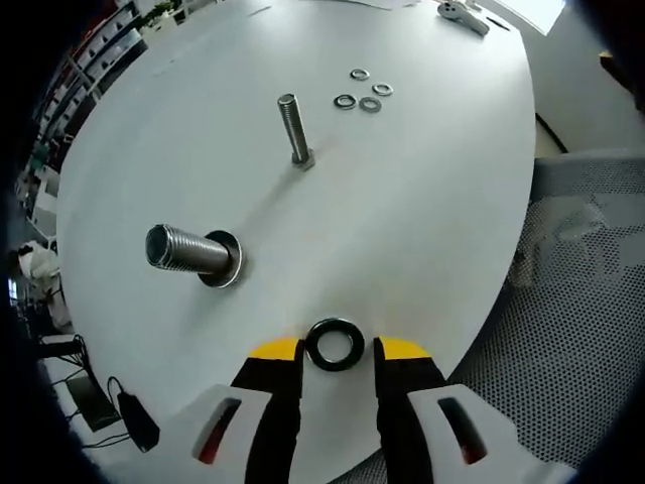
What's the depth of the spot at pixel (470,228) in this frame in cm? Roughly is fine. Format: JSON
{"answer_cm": 14}
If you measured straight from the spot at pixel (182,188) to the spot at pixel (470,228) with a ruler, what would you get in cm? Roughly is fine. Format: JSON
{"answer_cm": 24}
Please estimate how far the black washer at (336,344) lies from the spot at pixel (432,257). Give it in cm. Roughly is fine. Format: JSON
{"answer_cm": 9}
